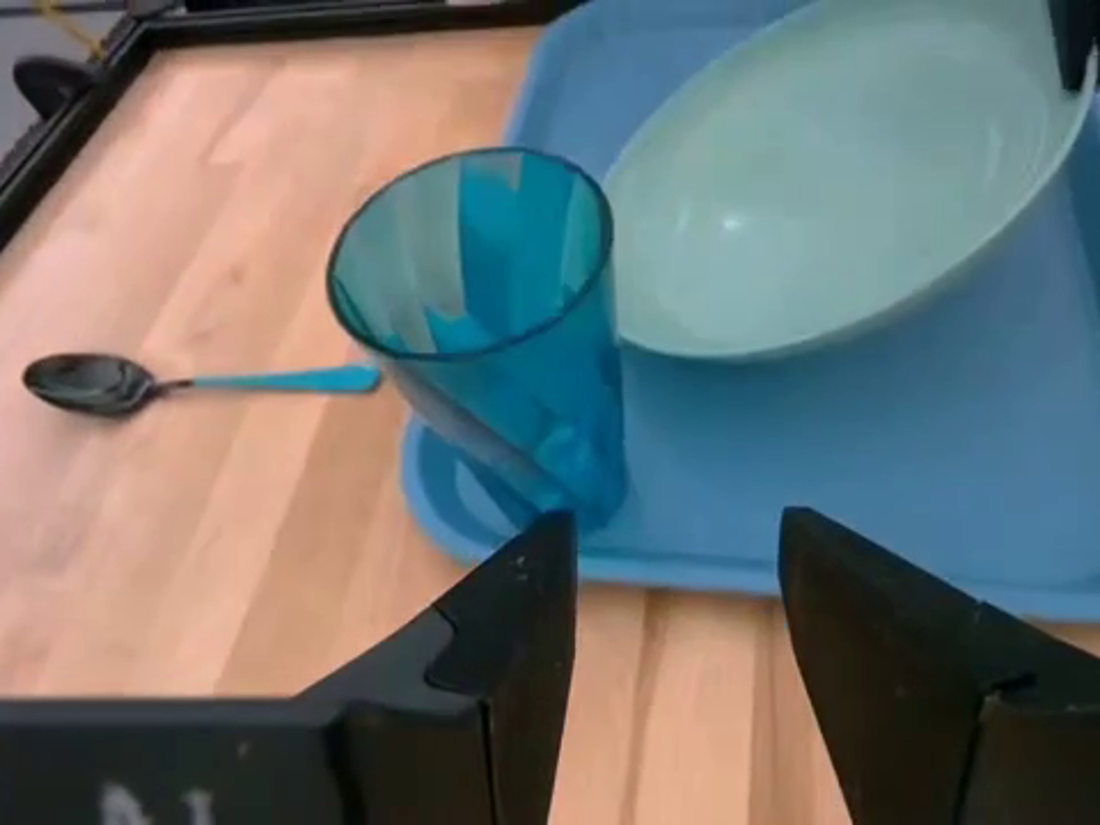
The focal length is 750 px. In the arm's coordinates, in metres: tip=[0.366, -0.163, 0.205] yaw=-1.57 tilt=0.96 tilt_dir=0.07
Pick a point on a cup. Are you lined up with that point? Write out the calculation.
Cup: pixel (470, 287)
Going straight down, the gripper lands at: (687, 784)
Gap right in the image ~ -0.071 m
Gap up in the image ~ 0.152 m
Image right, in the arm's axes = (cos(yaw), sin(yaw)) = (cos(-1.57), sin(-1.57)) = (0.001, -1.000)
Image up, in the arm's axes = (-sin(yaw), cos(yaw)) = (1.000, 0.001)
Move = gap right * image right + gap up * image up = -0.071 * (0.001, -1.000) + 0.152 * (1.000, 0.001) = (0.152, 0.071) m
Target = tip + move = (0.366, -0.163) + (0.152, 0.071) = (0.518, -0.092) m
Length of the move = sqrt(0.152**2 + 0.071**2) = 0.168 m
Lined up (within 0.02 m)? 0.168 >= 0.02, so no
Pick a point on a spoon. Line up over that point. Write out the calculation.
Spoon: pixel (83, 381)
Going straight down, the gripper lands at: (687, 784)
Gap right in the image ~ -0.325 m
Gap up in the image ~ 0.204 m
Image right, in the arm's axes = (cos(yaw), sin(yaw)) = (cos(-1.57), sin(-1.57)) = (0.001, -1.000)
Image up, in the arm's axes = (-sin(yaw), cos(yaw)) = (1.000, 0.001)
Move = gap right * image right + gap up * image up = -0.325 * (0.001, -1.000) + 0.204 * (1.000, 0.001) = (0.204, 0.325) m
Target = tip + move = (0.366, -0.163) + (0.204, 0.325) = (0.570, 0.162) m
Length of the move = sqrt(0.204**2 + 0.325**2) = 0.384 m
Lined up before the move (within 0.02 m)? 0.384 >= 0.02, so no
